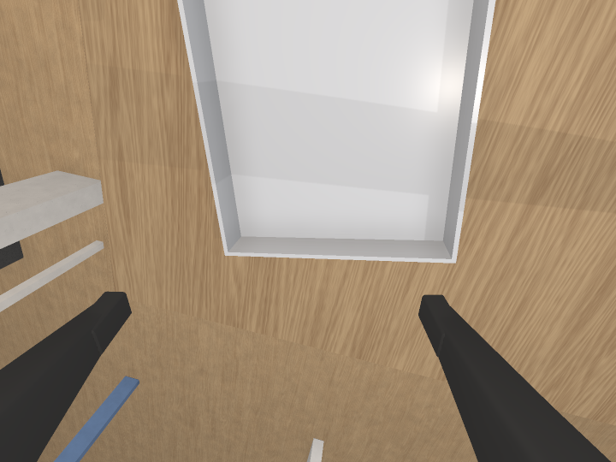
1. Is it the tray at column 339, row 122 or the point at column 50, row 24 that's closer to the camera? Use a full sentence.
Between the tray at column 339, row 122 and the point at column 50, row 24, the one that comes first in depth is the tray at column 339, row 122.
2. Which of these is closer to the viewer: the point at column 130, row 367 or the point at column 592, row 408? Use a full sentence.
Of the point at column 130, row 367 and the point at column 592, row 408, the shallower in depth is the point at column 592, row 408.
3. What's the distance from my viewpoint to the point at column 115, row 113 (mm)? Use a full sentence.
The distance between the lens and the point at column 115, row 113 is 391 mm.
4. Can you tell how far the point at column 183, row 405 is from the camera (mm)? Use a full sentence.
Relative to the camera, the point at column 183, row 405 sits at a depth of 2036 mm.
5. Judging from the image, how far is the point at column 175, row 112 from the tray at column 339, row 122 (mm)? Use a full sentence.
The direct distance between the point at column 175, row 112 and the tray at column 339, row 122 works out to 195 mm.
6. How far does the camera sit from the point at column 175, row 112 (mm)? Use a full sentence.
The point at column 175, row 112 lies at roughly 378 mm from the camera.
